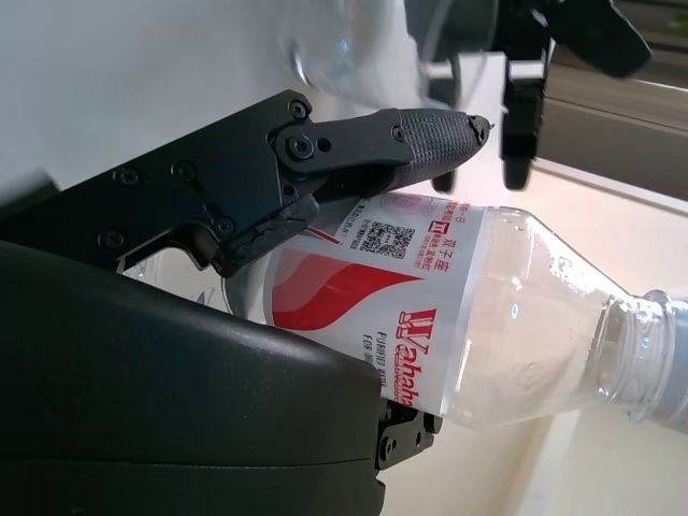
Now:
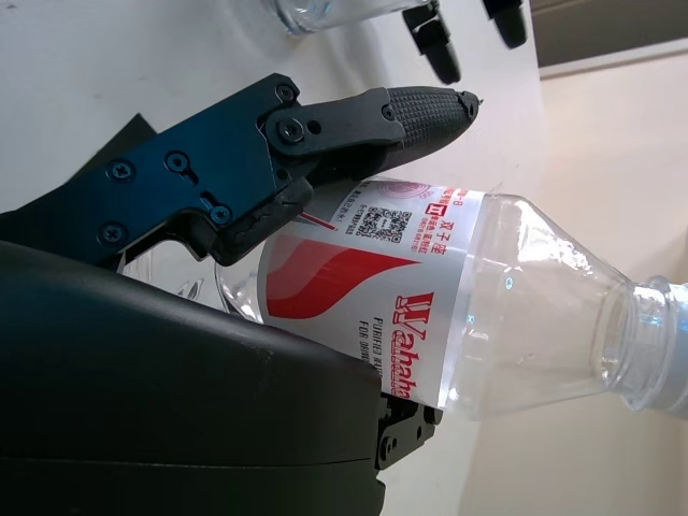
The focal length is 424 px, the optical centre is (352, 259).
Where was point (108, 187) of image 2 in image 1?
on the gripper
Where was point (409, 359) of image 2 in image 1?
moved
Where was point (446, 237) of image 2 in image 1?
moved
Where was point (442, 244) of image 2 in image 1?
moved
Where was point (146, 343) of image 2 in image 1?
on the gripper
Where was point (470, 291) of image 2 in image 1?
moved
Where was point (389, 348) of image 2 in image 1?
moved
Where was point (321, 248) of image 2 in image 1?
moved
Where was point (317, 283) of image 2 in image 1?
moved
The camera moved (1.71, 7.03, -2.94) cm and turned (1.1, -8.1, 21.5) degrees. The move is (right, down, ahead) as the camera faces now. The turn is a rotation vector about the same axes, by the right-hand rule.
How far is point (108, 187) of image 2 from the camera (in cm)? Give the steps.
Same point in image 1: it moves with the camera, so can't triangulate
Estimated depth ~ 6.9 cm
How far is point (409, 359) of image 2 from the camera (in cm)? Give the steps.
Same point in image 1: it moved, so can't triangulate
Estimated depth ~ 9.1 cm
